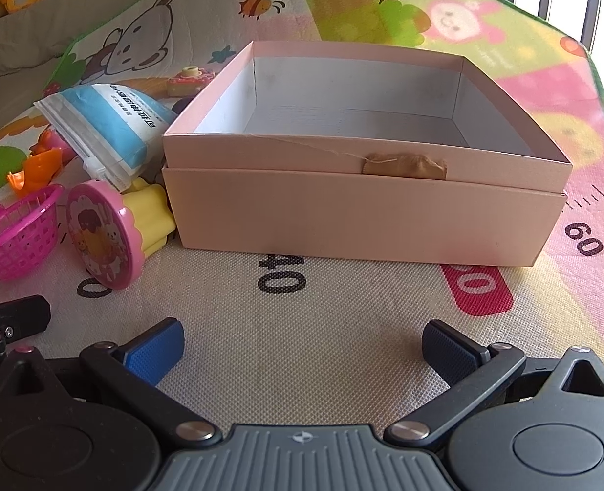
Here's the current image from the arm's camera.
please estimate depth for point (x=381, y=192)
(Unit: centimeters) 16.2 centimeters, roughly.
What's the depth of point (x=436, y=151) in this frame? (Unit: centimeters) The depth is 14.5 centimeters.
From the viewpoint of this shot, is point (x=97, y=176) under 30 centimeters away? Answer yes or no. yes
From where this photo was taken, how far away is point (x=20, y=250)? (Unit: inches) 5.9 inches.
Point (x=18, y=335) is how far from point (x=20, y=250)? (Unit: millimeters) Around 46 millimeters, point to point.
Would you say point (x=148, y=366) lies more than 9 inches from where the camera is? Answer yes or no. no
